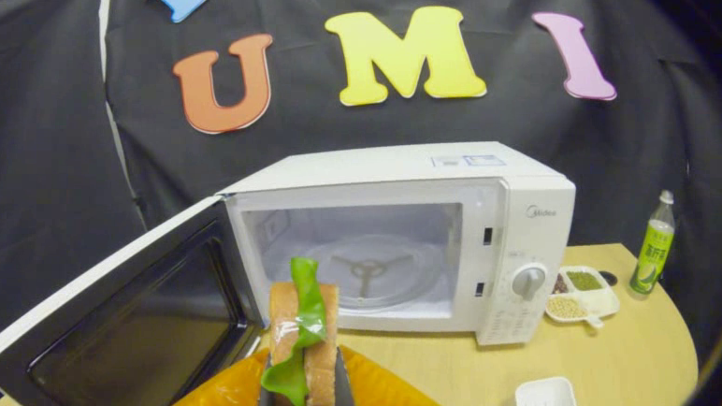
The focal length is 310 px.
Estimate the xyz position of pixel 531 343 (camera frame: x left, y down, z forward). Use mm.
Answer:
(-258, 209, 331)

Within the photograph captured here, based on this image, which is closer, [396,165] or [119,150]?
[396,165]

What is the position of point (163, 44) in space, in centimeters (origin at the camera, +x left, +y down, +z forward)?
(54.0, -56.9, 62.8)

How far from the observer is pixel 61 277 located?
1.972ft

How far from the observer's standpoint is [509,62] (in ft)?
1.939

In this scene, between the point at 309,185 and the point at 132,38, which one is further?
the point at 132,38

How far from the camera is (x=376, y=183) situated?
12.73 inches

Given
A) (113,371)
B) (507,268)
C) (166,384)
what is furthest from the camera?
(507,268)

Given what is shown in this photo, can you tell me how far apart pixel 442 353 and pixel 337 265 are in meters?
0.253

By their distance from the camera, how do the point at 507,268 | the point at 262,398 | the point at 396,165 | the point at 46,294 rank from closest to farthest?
the point at 262,398
the point at 507,268
the point at 396,165
the point at 46,294

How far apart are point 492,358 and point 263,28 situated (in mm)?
914

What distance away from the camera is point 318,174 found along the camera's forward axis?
15.65 inches

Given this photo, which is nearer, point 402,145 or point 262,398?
point 262,398

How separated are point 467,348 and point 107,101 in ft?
3.840

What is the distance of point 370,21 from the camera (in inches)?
24.44

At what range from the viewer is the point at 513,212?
27.6 cm

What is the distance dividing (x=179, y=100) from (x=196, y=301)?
68.9cm

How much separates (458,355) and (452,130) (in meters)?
0.540

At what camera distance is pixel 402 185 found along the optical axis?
0.319m

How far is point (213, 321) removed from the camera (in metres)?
0.312

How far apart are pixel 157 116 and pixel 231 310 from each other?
2.310 ft

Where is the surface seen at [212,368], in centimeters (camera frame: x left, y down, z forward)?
(16.9, 22.5, 27.3)

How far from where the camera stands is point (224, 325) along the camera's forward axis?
0.333 m
